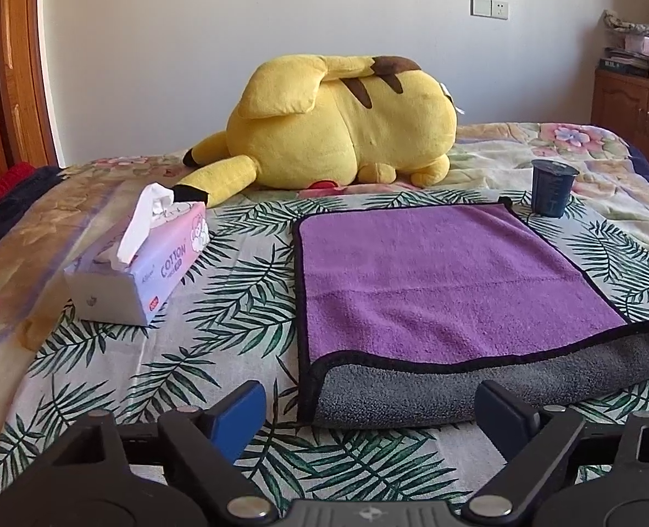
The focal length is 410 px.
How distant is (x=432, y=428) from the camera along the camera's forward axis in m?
0.21

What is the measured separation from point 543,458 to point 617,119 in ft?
5.98

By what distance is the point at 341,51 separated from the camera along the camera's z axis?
1.38 m

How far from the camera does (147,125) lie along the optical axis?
1.47 meters

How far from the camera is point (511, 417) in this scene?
0.10 meters

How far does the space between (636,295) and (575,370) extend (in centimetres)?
16.7

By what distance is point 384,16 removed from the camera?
1315mm

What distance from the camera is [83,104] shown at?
1.39m

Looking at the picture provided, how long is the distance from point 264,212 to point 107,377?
29.2 centimetres

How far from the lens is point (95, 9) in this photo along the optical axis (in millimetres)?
1195

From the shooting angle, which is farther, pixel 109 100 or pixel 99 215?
pixel 109 100

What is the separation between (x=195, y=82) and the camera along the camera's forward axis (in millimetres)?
1407

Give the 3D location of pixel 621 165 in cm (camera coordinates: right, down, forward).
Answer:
(64.4, -23.2, 71.0)

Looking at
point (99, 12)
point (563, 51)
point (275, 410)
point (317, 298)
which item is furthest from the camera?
point (563, 51)

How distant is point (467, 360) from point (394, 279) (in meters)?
0.11

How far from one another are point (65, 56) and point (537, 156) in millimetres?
1730

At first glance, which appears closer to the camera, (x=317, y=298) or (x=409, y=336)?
(x=409, y=336)

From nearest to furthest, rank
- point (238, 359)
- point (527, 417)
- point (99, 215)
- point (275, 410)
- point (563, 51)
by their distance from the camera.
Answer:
point (527, 417) < point (275, 410) < point (238, 359) < point (99, 215) < point (563, 51)

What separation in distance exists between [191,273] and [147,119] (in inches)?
53.48

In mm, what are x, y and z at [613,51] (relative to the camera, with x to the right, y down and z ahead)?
(1197, -957, 1259)

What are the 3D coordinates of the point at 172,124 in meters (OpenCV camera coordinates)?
(-0.609, -0.552, 1.482)

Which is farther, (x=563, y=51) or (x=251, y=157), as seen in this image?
(x=563, y=51)

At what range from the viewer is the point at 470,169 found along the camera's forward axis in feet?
2.20
